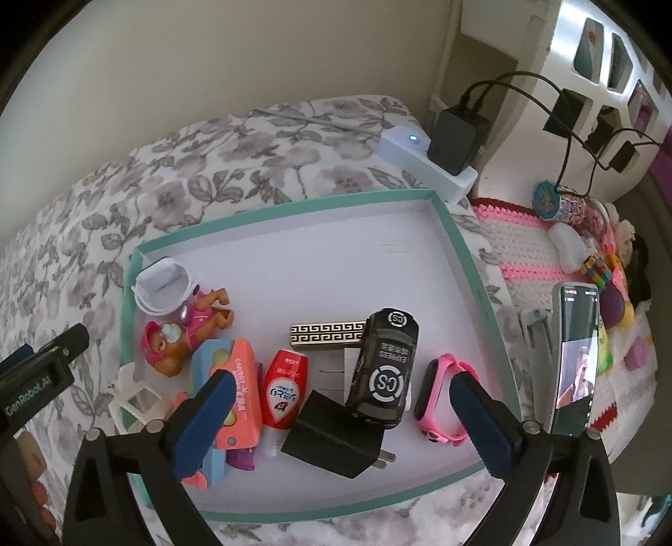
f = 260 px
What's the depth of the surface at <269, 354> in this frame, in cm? 18.0 cm
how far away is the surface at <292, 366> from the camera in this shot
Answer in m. 0.158 m
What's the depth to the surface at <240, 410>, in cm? 13.3 cm
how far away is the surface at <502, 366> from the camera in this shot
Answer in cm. 16.1 cm
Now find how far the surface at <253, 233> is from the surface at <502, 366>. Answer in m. 0.233 m
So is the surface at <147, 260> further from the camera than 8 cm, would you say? Yes
